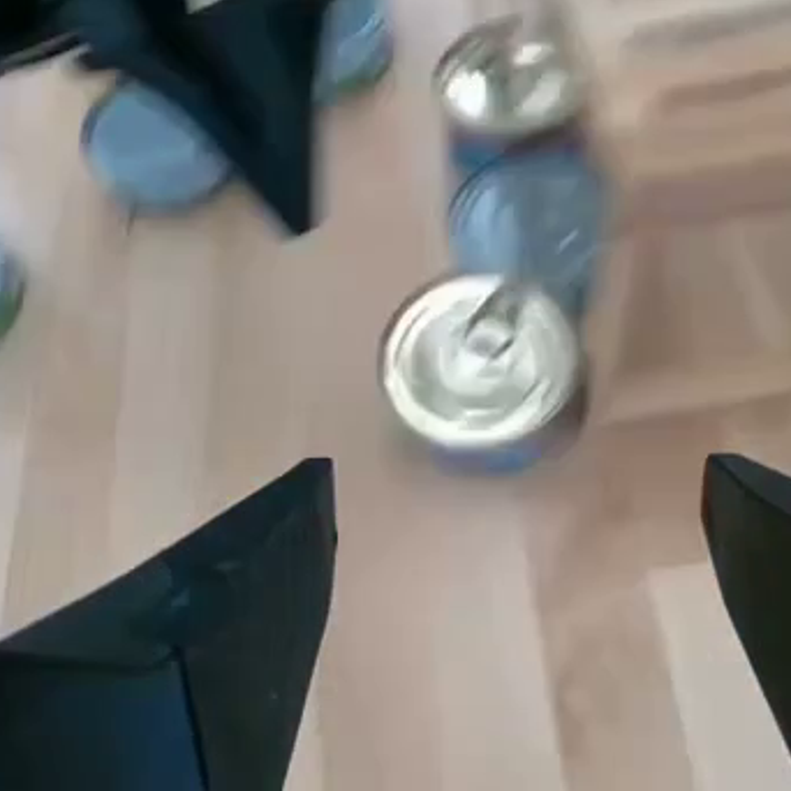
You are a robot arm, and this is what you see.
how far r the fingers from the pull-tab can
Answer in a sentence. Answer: It's 0.212 m.
